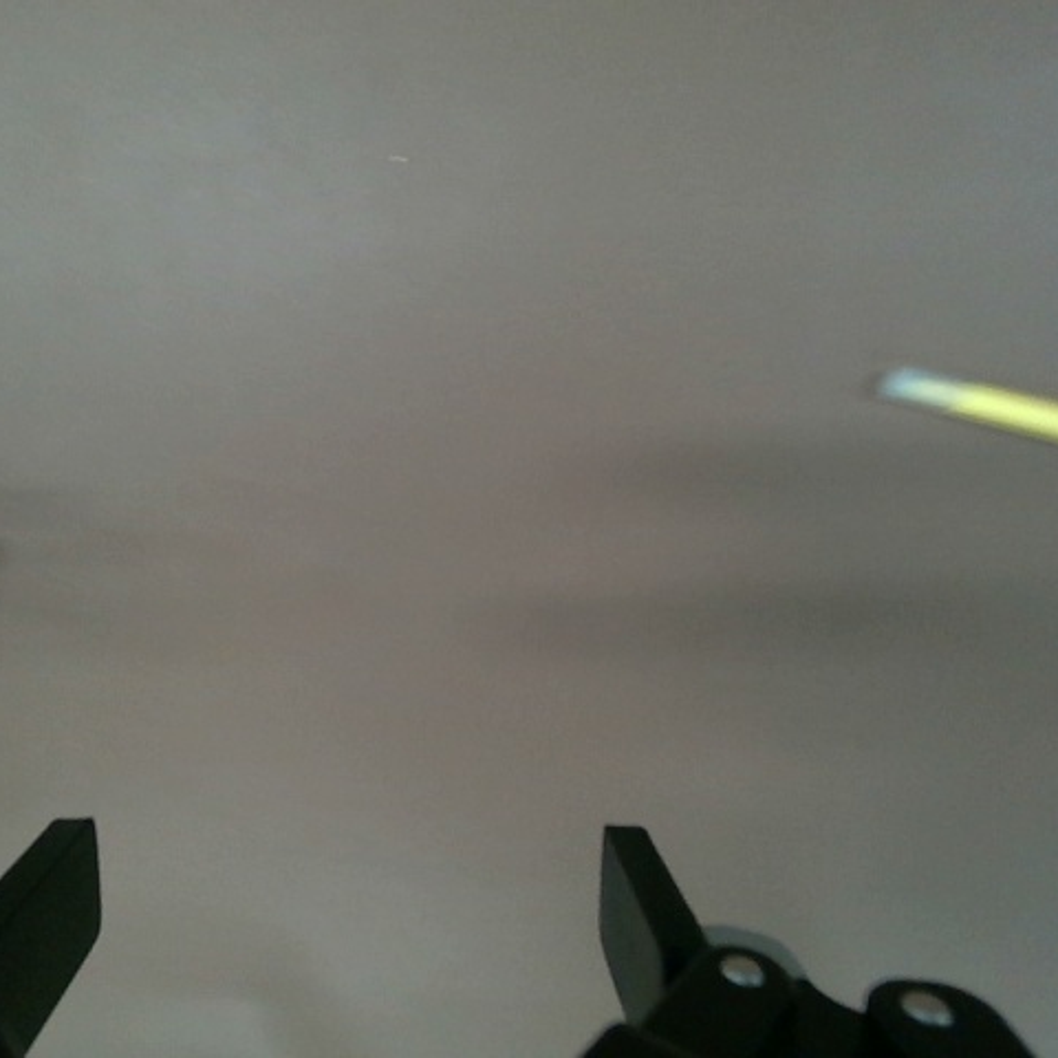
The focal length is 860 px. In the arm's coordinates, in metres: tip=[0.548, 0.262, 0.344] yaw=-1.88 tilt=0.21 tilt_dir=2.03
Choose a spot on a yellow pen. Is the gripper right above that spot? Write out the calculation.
Yellow pen: pixel (1008, 408)
Going straight down, the gripper lands at: (480, 481)
Gap right in the picture: about 0.279 m
Gap up in the picture: about 0.044 m
Picture right, in the arm's axes = (cos(yaw), sin(yaw)) = (cos(-1.88), sin(-1.88)) = (-0.304, -0.953)
Picture up, in the arm's axes = (-sin(yaw), cos(yaw)) = (0.953, -0.304)
Move = gap right * picture right + gap up * picture up = 0.279 * (-0.304, -0.953) + 0.044 * (0.953, -0.304) = (-0.043, -0.279) m
Goal = tip + move = (0.548, 0.262) + (-0.043, -0.279) = (0.505, -0.017) m
Length of the move = sqrt((-0.043)^2 + (-0.279)^2) = 0.282 m
Lined up (within 0.02 m)? 0.282 >= 0.02, so no
